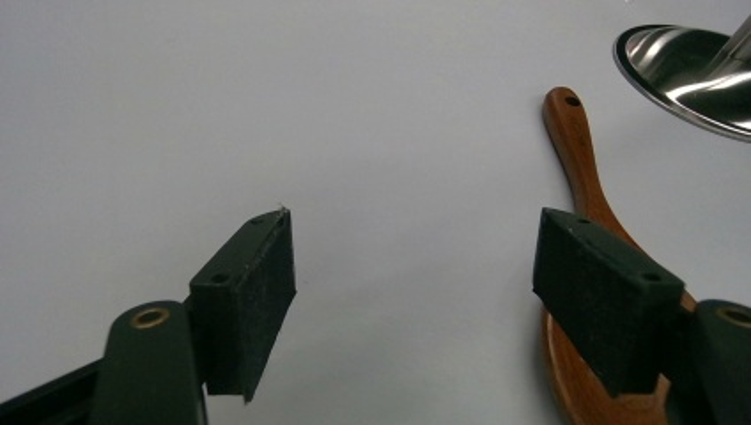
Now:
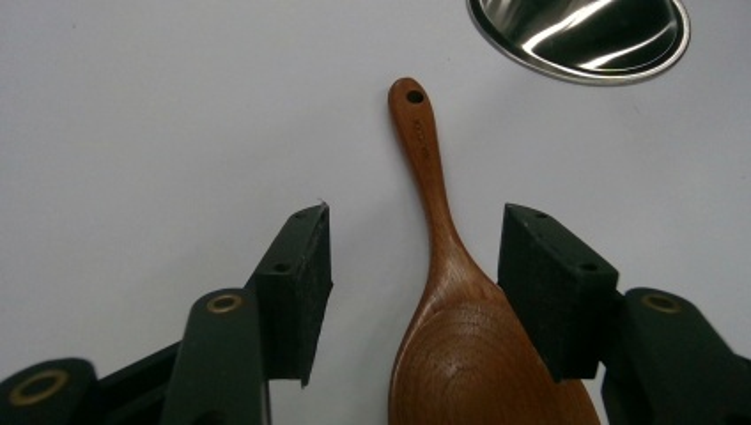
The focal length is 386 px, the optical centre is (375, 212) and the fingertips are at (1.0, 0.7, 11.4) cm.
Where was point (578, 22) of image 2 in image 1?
[725, 85]
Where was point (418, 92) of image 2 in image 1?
[575, 99]
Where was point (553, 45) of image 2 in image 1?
[697, 98]
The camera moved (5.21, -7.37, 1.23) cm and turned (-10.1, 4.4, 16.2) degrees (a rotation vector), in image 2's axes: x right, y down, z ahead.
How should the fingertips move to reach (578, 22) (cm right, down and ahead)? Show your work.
In image 1: (725, 85)
Lens distortion: small
Corrected for the turn = (725, 85) rotated by (10.1, -4.4, -16.2) degrees = (646, -80)
Disparity in y = -80 − 22 = -102 px
Pixels from centre = -80 − 212 = -292 px
Depth = (focal length × move down − pixels from centre × move ahead) / disparity = (386 × (-7.37) − (-292) × 1.23) / (-102) = (-2844.82 − (-359.16)) / (-102) = -2485.66 / (-102) = 24.4 cm
Right of the camera ≈ 13.0 cm
Down from the camera ≈ -12.3 cm
From the fingertips = (right, down, depth) − fingertips = (13.0, -12.3, 24.4) − (1.0, 0.7, 11.4) = (12.0, -13.0, 13.0) cm
Between the fingers? no
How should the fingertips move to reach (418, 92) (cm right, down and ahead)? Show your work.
In image 1: (575, 99)
Lens distortion: small
Corrected for the turn = (575, 99) rotated by (10.1, -4.4, -16.2) degrees = (503, -25)
Disparity in y = -25 − 92 = -117 px
Pixels from centre = -25 − 212 = -237 px
Depth = (focal length × move down − pixels from centre × move ahead) / disparity = (386 × (-7.37) − (-237) × 1.23) / (-117) = (-2844.82 − (-291.51)) / (-117) = -2553.31 / (-117) = 21.8 cm
Right of the camera = (x − centre x) × depth / focal length = (418 − 375) × 21.8 / 386 = 2.4 cm
Down from the camera = (y − centre y) × depth / focal length = (92 − 212) × 21.8 / 386 = -6.8 cm
From the fingertips = (right, down, depth) − fingertips = (2.4, -6.8, 21.8) − (1.0, 0.7, 11.4) = (1.4, -7.5, 10.4) cm
Between the fingers? no
